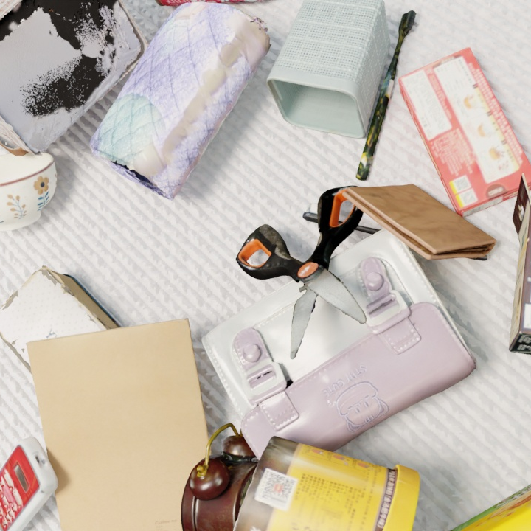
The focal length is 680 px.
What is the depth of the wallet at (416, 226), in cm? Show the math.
Edges: (340, 191), (493, 246)
Physical span ≈ 14.1 cm
Apparent span = sqrt((493 - 340)^2 + (246 - 191)^2) = 163 px
Depth = focal length * physical span / apparent span = 680 * 14.1 / 163 = 58.8 cm
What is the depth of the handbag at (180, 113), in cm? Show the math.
Edges: (235, 7), (128, 178)
Physical span ≈ 20.4 cm
Apparent span = sqrt((235 - 128)^2 + (178 - 7)^2) = 202 px
Depth = focal length * physical span / apparent span = 680 * 20.4 / 202 = 68.7 cm
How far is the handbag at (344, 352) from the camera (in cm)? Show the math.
Edges: (235, 411), (438, 294)
Physical span ≈ 20.3 cm
Apparent span = sqrt((438 - 235)^2 + (411 - 294)^2) = 234 px
Depth = focal length * physical span / apparent span = 680 * 20.3 / 234 = 59.0 cm
